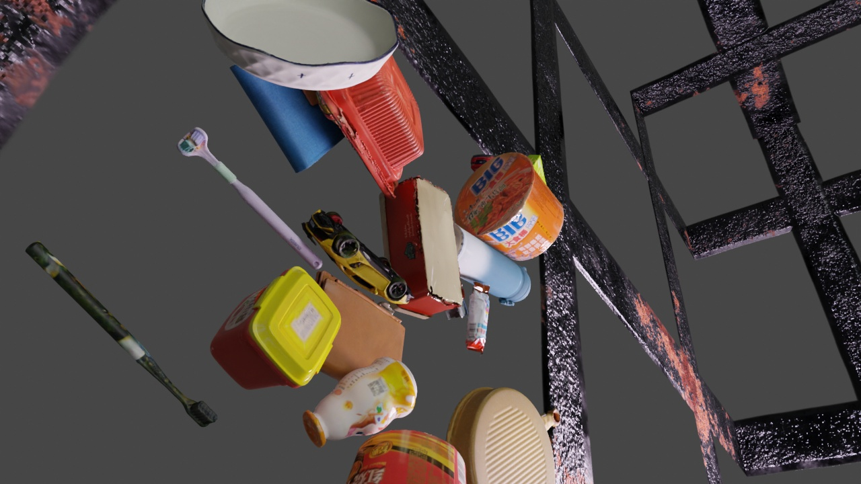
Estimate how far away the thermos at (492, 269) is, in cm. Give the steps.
Edge pixels: (456, 243), (530, 289)
Physical span across the line of sight ≈ 13.2 cm
Span in the image = √((530 − 456)² + (289 − 243)²) = 87 px
Focal length ≈ 620 px
Distance = focal length × physical span ÷ span in the image = 620 × 13.2 ÷ 87 = 94.1 cm
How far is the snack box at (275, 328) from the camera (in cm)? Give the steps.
Edge pixels: (235, 381), (325, 292)
Physical span across the line of sight ≈ 10.9 cm
Span in the image = √((325 − 235)² + (381 − 292)²) = 127 px
Distance = focal length × physical span ÷ span in the image = 620 × 10.9 ÷ 127 = 53.2 cm
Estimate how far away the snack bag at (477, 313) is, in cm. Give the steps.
Edge pixels: (480, 283), (475, 351)
Physical span across the line of sight ≈ 9.7 cm
Span in the image = √((480 − 475)² + (351 − 283)²) = 68 px
Distance = focal length × physical span ÷ span in the image = 620 × 9.7 ÷ 68 = 88.4 cm
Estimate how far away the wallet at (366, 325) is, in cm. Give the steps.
Edge pixels: (338, 279), (338, 380)
Physical span across the line of sight ≈ 10.8 cm
Span in the image = 380 − 279 = 101 px
Distance = focal length × physical span ÷ span in the image = 620 × 10.8 ÷ 101 = 66.3 cm
